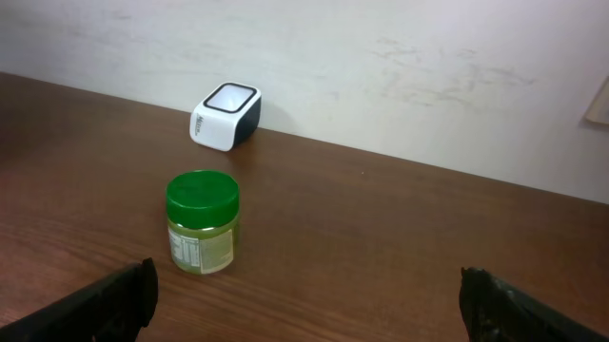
The width of the smooth green lid is 6.1cm.
The smooth green lid lies at roughly 28.3cm from the camera.
